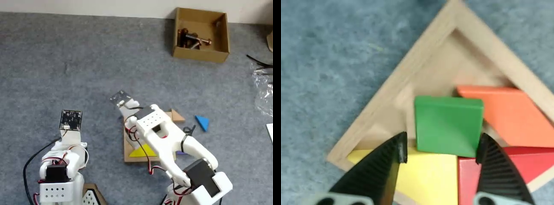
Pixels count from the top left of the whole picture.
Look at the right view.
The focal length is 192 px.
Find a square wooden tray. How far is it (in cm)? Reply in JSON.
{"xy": [405, 77], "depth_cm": 10.4}
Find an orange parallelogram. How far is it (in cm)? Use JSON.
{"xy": [511, 113], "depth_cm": 10.8}
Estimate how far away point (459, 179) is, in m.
0.127
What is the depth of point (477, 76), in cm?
10.8
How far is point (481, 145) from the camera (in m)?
0.111
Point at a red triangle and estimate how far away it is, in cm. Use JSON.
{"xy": [527, 165], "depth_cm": 12.2}
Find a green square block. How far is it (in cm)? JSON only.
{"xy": [447, 121], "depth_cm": 10.9}
